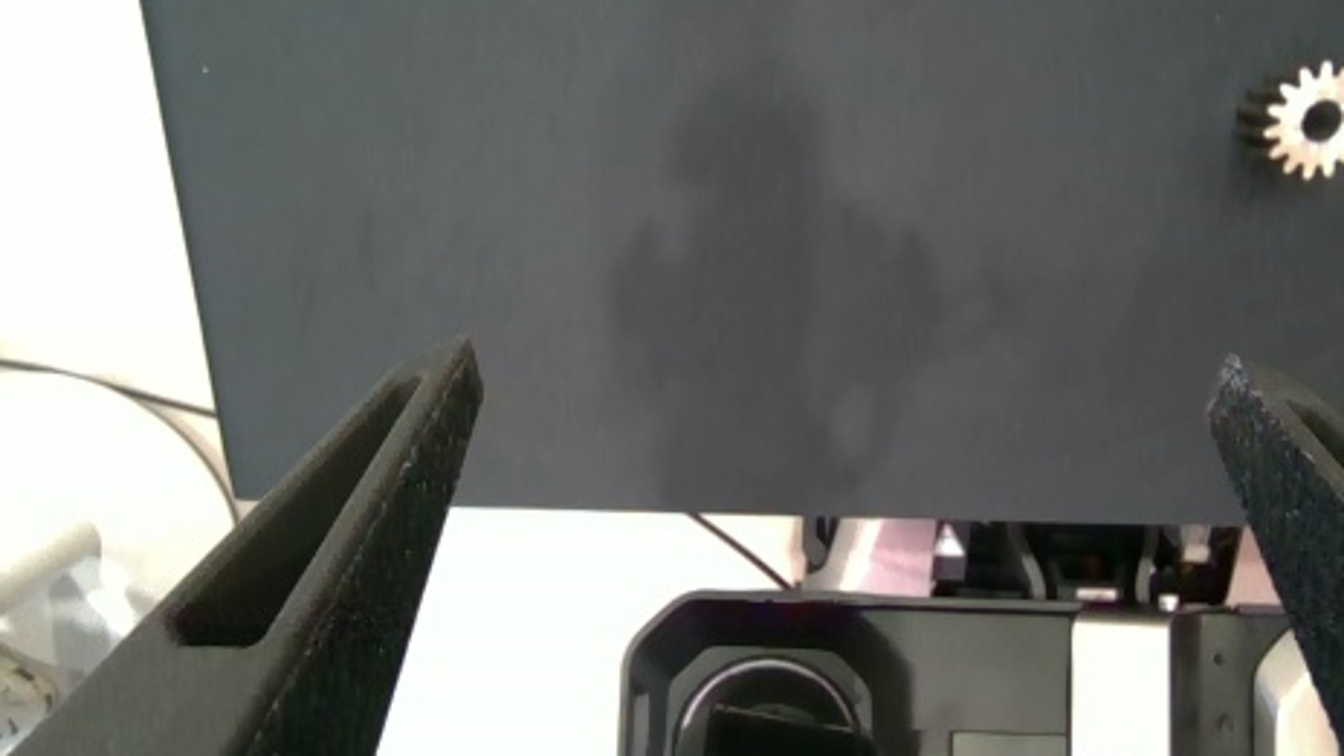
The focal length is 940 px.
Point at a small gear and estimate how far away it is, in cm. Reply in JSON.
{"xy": [1310, 120], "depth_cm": 35.7}
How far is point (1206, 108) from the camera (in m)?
0.370
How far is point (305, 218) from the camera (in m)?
0.386
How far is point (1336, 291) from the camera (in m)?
0.393
